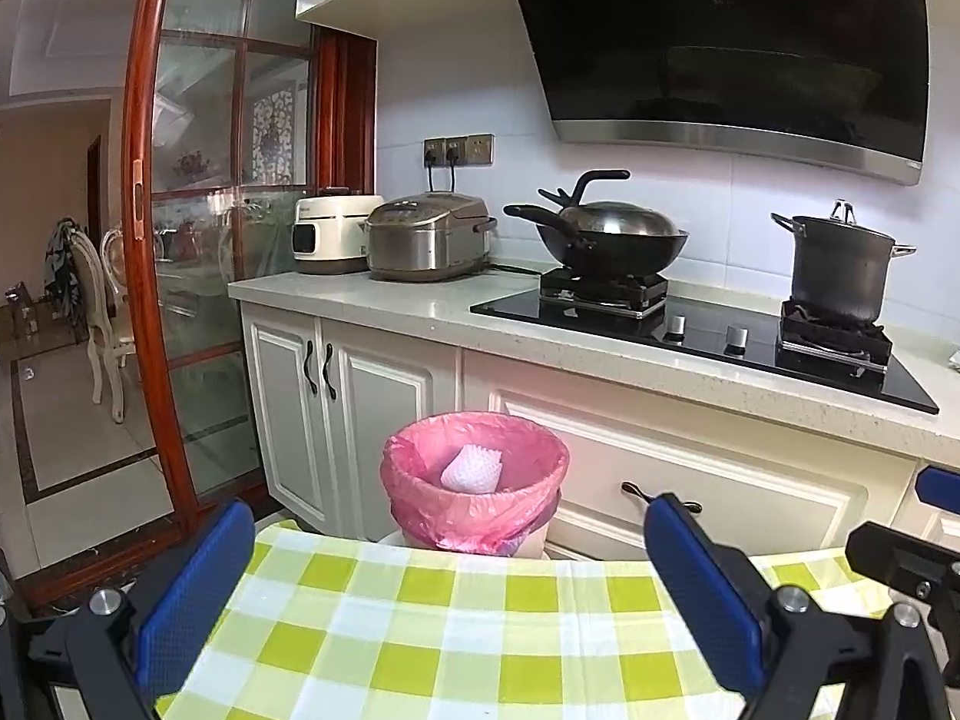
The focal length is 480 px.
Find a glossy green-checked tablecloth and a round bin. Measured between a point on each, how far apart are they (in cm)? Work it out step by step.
Glossy green-checked tablecloth: pixel (452, 693), depth ≈ 34.3 cm
Round bin: pixel (475, 478), depth ≈ 69.6 cm
Offset in the image plane ≈ 12.4 cm
Depth offset = 69.6 - 34.3 = 35.3 cm
Total distance = sqrt(offset in the image plane^2 + depth offset^2) = sqrt(12.4^2 + 35.3^2) = 37.4 cm
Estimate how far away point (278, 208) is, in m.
1.467
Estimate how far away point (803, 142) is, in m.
0.702
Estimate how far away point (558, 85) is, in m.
0.944
